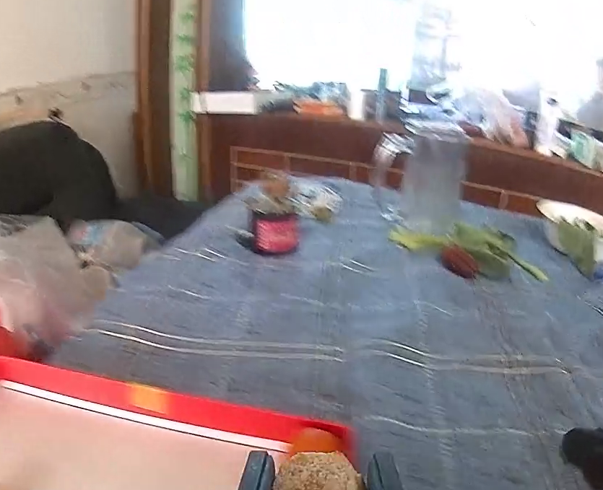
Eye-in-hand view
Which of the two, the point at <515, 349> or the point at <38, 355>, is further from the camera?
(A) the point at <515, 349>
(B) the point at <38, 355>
B
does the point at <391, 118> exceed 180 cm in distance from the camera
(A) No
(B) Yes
A
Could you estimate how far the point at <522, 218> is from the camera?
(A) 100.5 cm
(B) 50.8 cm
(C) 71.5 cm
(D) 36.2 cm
C
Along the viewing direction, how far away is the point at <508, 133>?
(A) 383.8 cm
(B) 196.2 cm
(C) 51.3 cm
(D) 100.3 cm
D
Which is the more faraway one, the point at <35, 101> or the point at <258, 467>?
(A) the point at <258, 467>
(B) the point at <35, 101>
B
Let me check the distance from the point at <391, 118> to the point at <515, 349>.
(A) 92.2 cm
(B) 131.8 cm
A
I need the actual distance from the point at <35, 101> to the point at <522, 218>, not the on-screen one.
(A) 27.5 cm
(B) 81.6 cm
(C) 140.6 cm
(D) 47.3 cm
C
